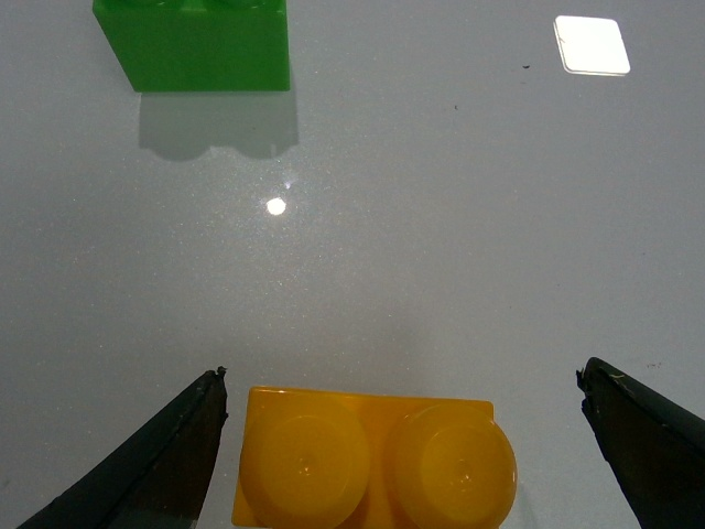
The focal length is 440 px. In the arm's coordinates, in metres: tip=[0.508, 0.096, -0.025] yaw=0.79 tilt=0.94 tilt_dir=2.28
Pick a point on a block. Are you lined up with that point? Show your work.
Block: pixel (332, 460)
Spot straight below the gripper: (358, 395)
Error right in the image ≈ -0.014 m
Error up in the image ≈ -0.020 m
Image right, in the arm's axes = (cos(yaw), sin(yaw)) = (cos(0.79), sin(0.79)) = (0.704, 0.710)
Image up, in the arm's axes = (-sin(yaw), cos(yaw)) = (-0.710, 0.704)
Move = error right * image right + error up * image up = -0.014 * (0.704, 0.710) + (-0.020) * (-0.710, 0.704) = (0.004, -0.024) m
Target = tip + move = (0.508, 0.096) + (0.004, -0.024) = (0.512, 0.072) m
Length of the move = sqrt(0.004^2 + (-0.024)^2) = 0.024 m
Lined up (within 0.02 m)? 0.024 >= 0.02, so no
